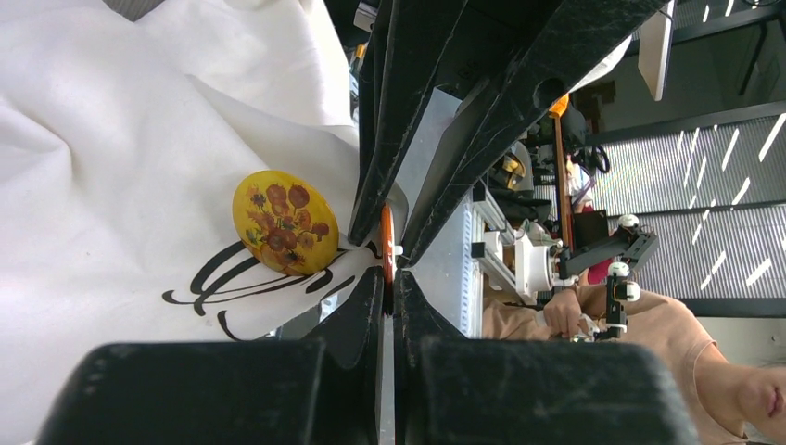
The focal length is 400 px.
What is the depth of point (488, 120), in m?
0.12
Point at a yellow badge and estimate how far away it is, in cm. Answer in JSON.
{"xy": [282, 213], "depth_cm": 14.3}
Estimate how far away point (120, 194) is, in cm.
16.0
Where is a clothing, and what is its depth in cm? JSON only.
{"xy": [664, 328], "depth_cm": 96.1}
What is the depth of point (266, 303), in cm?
14.5
